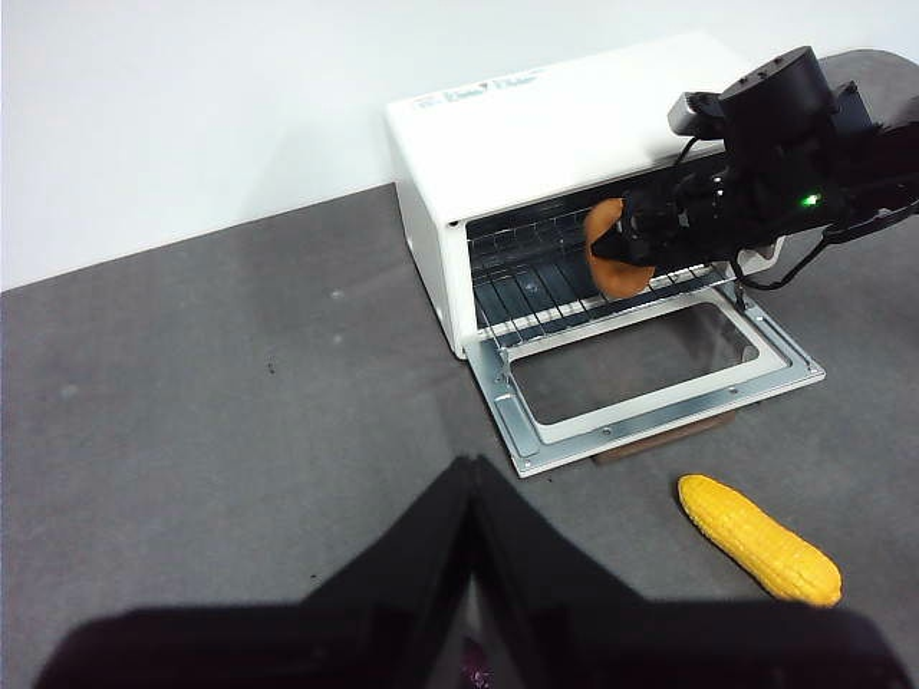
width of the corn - 4.1 centimeters.
